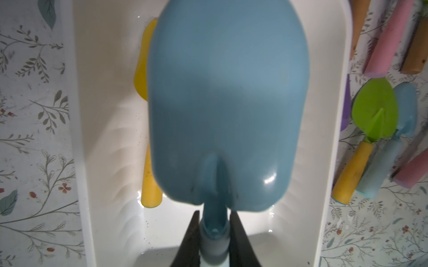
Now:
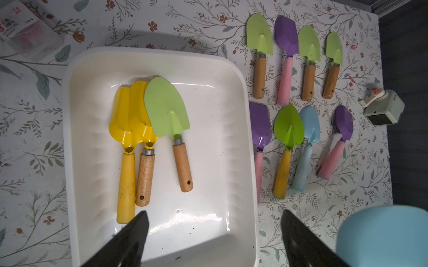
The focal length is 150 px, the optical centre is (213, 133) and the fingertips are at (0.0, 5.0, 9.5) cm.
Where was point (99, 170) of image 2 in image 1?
[121, 136]
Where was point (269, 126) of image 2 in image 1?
[350, 105]
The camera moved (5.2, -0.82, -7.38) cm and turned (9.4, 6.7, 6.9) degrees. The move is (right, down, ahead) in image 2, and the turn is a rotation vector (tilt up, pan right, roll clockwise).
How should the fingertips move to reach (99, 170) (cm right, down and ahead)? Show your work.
In image 1: (121, 136)
Lens distortion: small
With the camera's turn undone = (121, 136) rotated by (-9.4, -6.7, -6.9) degrees = (95, 176)
Shift in y = 176 − 170 = 6 px, too small to triangulate
Estimated depth ≈ 22.6 cm
Right of the camera ≈ -17.2 cm
Down from the camera ≈ 5.2 cm
From the fingertips = (right, down, depth) − fingertips = (-17.2, 5.2, 22.6) − (0.0, 5.0, 9.5) = (-17.2, 0.2, 13.1) cm
Between the fingers? no
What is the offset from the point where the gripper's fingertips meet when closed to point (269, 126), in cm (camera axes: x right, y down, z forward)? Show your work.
In image 1: (350, 105)
Lens distortion: small
With the camera's turn undone = (350, 105) rotated by (-9.4, -6.7, -6.9) degrees = (316, 118)
Shift in x = 316 − 269 = 47 px
Pixels from centre = 316 − 213 = 103 px
Depth = (focal length × move right − pixels from centre × move ahead) ÷ shift = (150 × 5.2 − 103 × (-7.38)) ÷ 47 = (780 − (-760.14)) ÷ 47 = 1540.14 ÷ 47 = 32.8 cm
Right of the camera = (x − centre x) × depth ÷ focal length = (269 − 213) × 32.8 ÷ 150 = 12.2 cm
Down from the camera = (y − centre y) × depth ÷ focal length = (126 − 133) × 32.8 ÷ 150 = -1.5 cm
From the fingertips = (right, down, depth) − fingertips = (12.2, -1.5, 32.8) − (0.0, 5.0, 9.5) = (12.2, -6.5, 23.3) cm
Between the fingers? no
